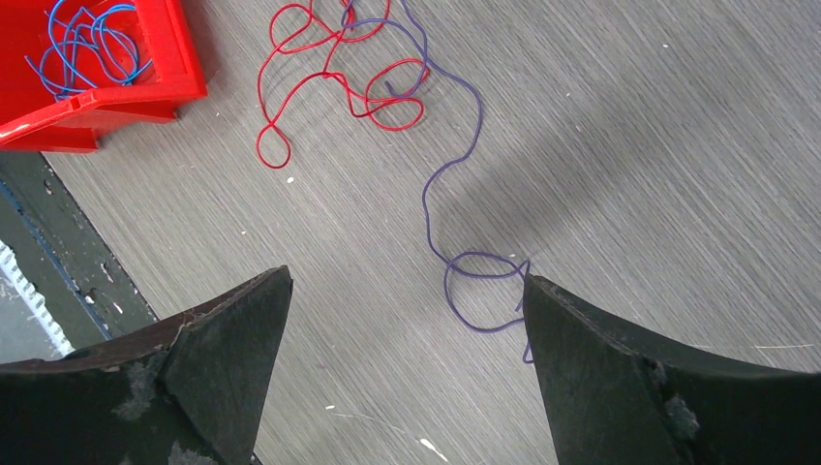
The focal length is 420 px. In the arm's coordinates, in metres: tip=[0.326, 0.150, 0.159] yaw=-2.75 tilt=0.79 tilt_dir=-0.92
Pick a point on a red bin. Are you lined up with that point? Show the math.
Red bin: pixel (167, 79)
Spot straight below the gripper: (462, 233)
Offset right in the picture ≈ -0.199 m
Offset up in the picture ≈ 0.105 m
Picture right, in the arm's axes = (cos(yaw), sin(yaw)) = (cos(-2.75), sin(-2.75)) = (-0.924, -0.382)
Picture up, in the arm's axes = (-sin(yaw), cos(yaw)) = (0.382, -0.924)
Move = offset right * picture right + offset up * picture up = -0.199 * (-0.924, -0.382) + 0.105 * (0.382, -0.924) = (0.224, -0.021) m
New position = tip + move = (0.326, 0.150) + (0.224, -0.021) = (0.550, 0.129) m
Length of the move = sqrt(0.224^2 + (-0.021)^2) = 0.225 m
Lined up (within 0.02 m)? 0.225 >= 0.02, so no
